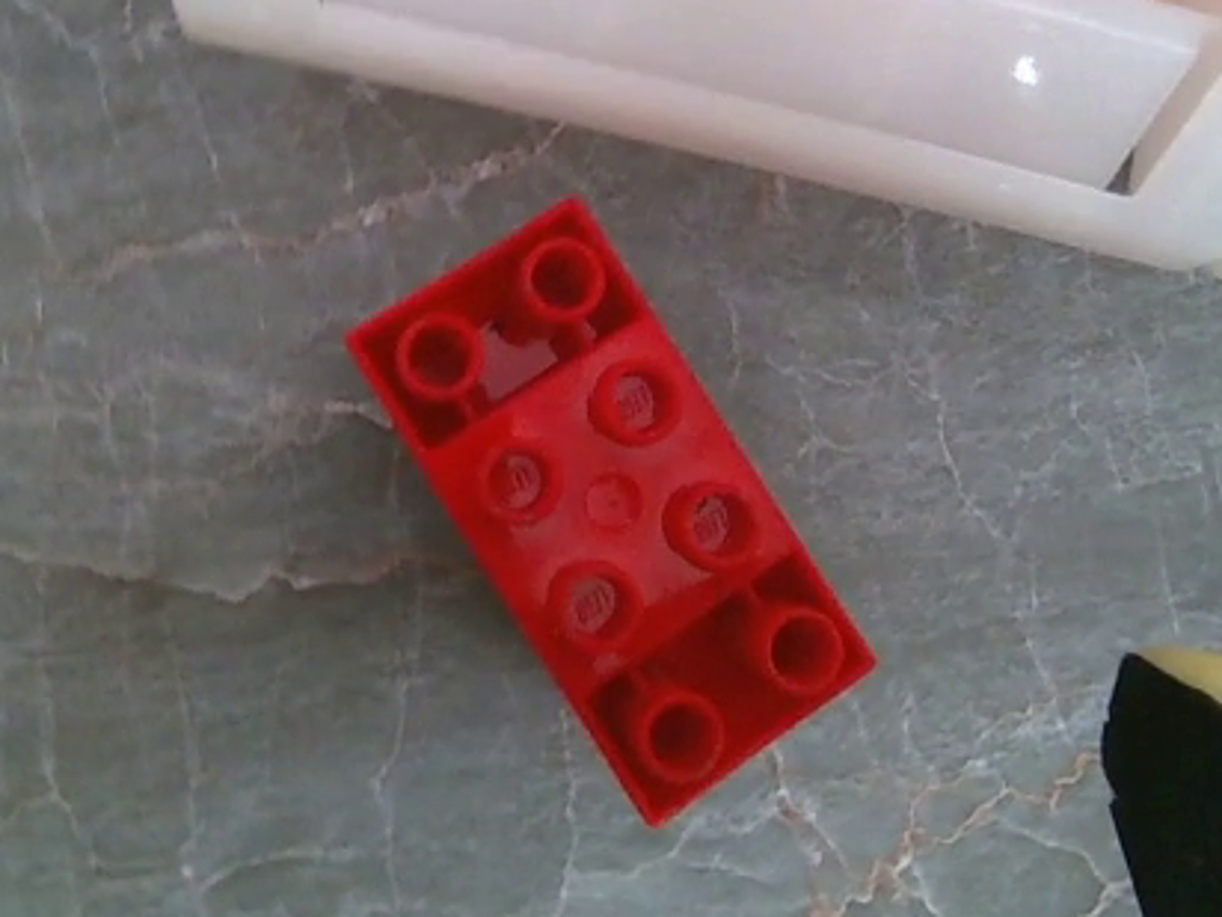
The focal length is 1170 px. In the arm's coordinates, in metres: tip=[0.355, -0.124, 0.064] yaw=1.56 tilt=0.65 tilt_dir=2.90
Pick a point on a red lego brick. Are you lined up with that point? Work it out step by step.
Red lego brick: pixel (627, 532)
Where the gripper would land, going straight down: (459, 641)
Offset right in the image ≈ 0.015 m
Offset up in the image ≈ 0.014 m
Image right, in the arm's axes = (cos(yaw), sin(yaw)) = (cos(1.56), sin(1.56)) = (0.011, 1.000)
Image up, in the arm's axes = (-sin(yaw), cos(yaw)) = (-1.000, 0.011)
Move = offset right × image right + offset up × image up = 0.015 × (0.011, 1.000) + 0.014 × (-1.000, 0.011) = (-0.014, 0.015) m
New position = tip + move = (0.355, -0.124) + (-0.014, 0.015) = (0.341, -0.109) m
Length of the move = √((-0.014)² + 0.015²) = 0.021 m
Lined up (within 0.02 m)? 0.021 ≥ 0.02, so no
